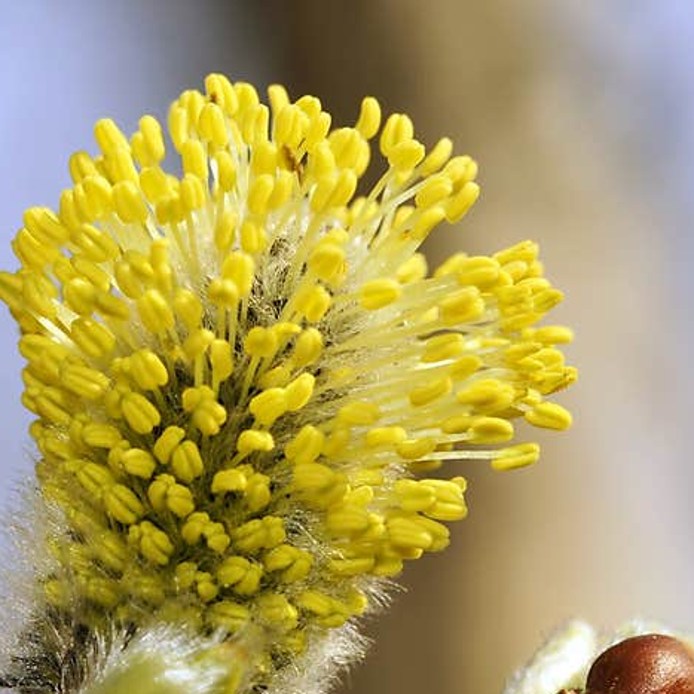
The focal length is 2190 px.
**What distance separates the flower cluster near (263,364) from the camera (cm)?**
roughly 9.1 centimetres

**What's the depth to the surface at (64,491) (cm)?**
roughly 9.3 centimetres

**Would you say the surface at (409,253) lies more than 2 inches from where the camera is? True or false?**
true

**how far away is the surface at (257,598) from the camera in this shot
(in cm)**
roughly 9.0 centimetres

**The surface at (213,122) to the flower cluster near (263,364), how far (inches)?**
roughly 0.4 inches

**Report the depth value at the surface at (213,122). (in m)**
roughly 0.093 metres

